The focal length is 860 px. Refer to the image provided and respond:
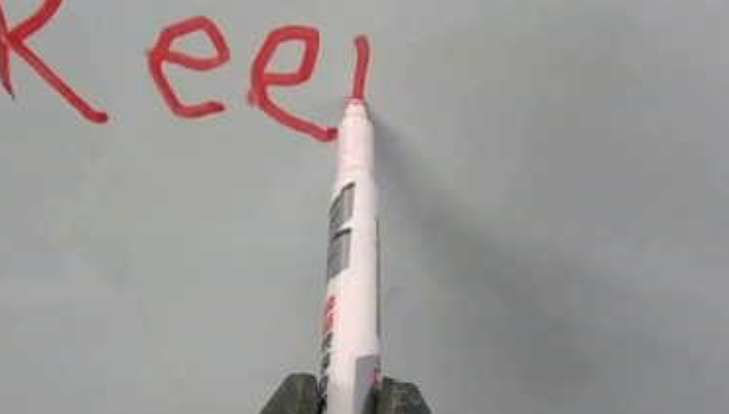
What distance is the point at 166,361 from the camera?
258 mm

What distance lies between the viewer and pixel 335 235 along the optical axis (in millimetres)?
169

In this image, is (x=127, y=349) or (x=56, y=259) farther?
(x=127, y=349)

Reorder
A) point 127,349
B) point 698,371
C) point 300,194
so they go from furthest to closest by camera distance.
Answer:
point 698,371
point 127,349
point 300,194

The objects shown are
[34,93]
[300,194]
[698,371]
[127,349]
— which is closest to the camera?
[34,93]

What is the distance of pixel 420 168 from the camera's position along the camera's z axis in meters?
0.220

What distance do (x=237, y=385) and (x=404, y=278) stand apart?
67 mm

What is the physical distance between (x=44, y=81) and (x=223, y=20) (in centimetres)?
4.3

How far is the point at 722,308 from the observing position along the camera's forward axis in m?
0.265

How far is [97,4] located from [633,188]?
140mm

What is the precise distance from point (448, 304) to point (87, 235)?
0.103 m

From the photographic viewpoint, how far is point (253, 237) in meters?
0.230

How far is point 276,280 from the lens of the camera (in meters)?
0.241

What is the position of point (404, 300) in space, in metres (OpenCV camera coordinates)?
(0.012, 0.028, 0.250)

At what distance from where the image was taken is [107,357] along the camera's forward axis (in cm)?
25.5

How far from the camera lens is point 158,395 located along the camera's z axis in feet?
0.878

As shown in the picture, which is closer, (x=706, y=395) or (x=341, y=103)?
(x=341, y=103)

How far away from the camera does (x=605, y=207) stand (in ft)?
0.766

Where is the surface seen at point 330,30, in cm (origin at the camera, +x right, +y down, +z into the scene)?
(-0.7, -3.8, 19.3)

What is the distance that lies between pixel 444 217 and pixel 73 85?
9.8cm

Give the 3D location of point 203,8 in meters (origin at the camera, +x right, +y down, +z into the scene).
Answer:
(-0.034, -0.042, 0.188)

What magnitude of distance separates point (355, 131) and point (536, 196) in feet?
0.198

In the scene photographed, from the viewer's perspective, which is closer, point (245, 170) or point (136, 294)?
point (245, 170)
